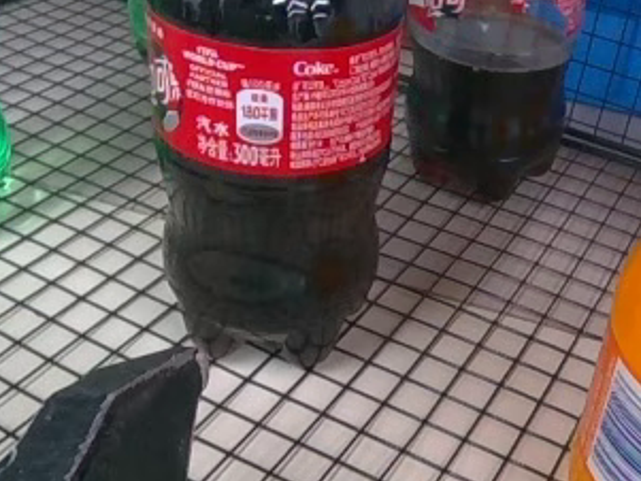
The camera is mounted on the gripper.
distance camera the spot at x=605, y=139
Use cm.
36.6 centimeters
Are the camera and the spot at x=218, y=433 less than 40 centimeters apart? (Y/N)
Y
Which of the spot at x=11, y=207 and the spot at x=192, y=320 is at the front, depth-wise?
the spot at x=192, y=320
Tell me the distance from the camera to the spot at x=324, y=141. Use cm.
20.8 centimeters
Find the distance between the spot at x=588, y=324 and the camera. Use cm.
27.6 centimeters
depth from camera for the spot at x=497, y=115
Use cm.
30.4 centimeters
